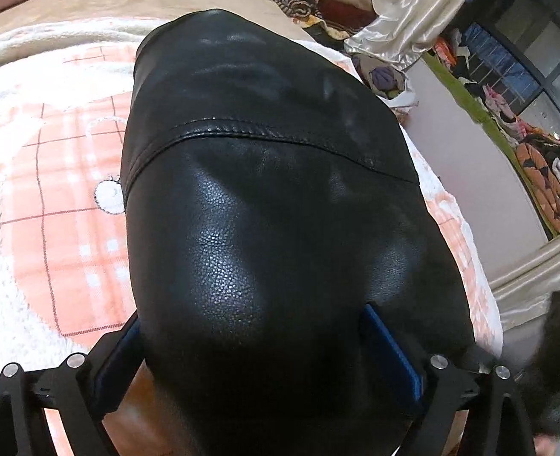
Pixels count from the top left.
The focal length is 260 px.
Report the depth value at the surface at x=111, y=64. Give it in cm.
21.9cm
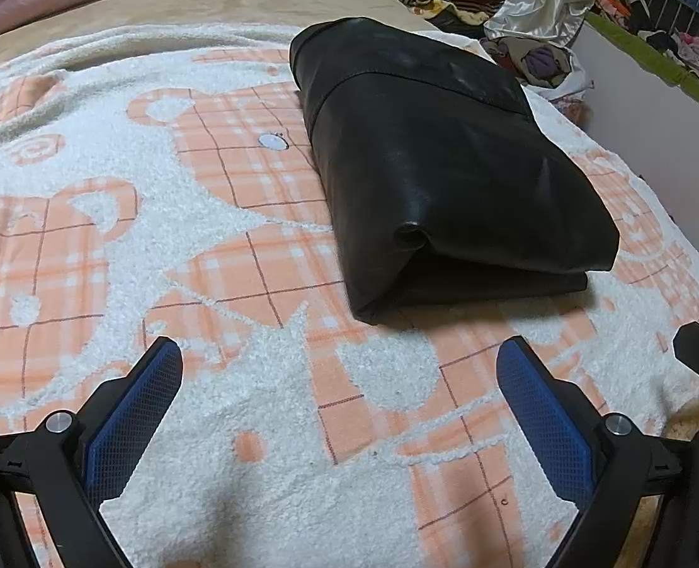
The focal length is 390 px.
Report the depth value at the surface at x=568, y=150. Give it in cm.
46.8cm
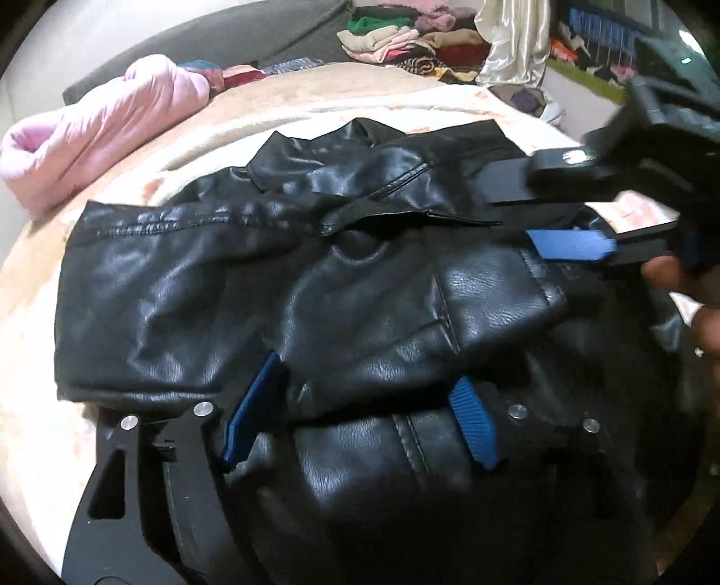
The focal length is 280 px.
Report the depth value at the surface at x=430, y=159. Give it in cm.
22.6cm
